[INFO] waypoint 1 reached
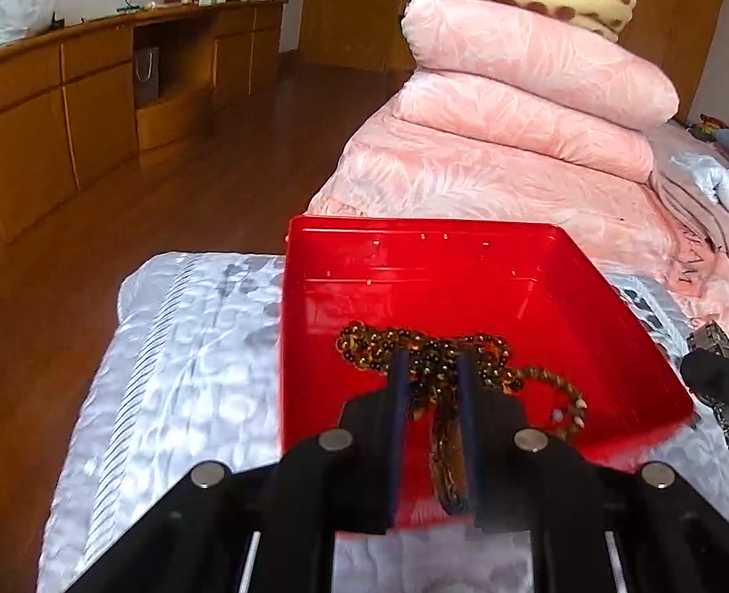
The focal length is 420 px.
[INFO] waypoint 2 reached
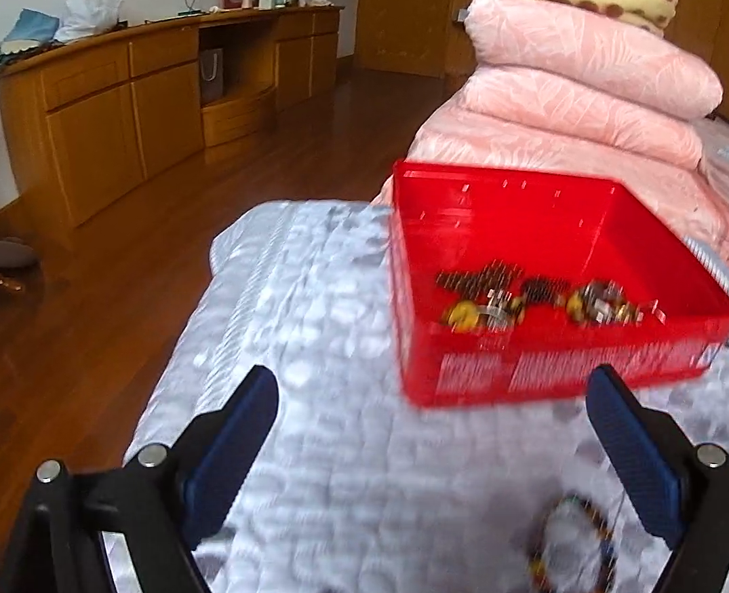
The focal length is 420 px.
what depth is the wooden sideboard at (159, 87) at 1320 mm.
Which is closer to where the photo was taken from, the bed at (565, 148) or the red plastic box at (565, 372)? The red plastic box.
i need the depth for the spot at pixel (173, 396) 245 mm.
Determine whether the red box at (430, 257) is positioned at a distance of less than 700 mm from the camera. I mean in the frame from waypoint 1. Yes.
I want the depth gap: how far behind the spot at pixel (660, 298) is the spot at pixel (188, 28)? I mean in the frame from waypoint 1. 1287 mm.
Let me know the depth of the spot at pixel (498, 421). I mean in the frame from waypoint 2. 238 mm.
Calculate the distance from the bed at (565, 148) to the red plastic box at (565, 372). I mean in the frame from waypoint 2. 748 mm.
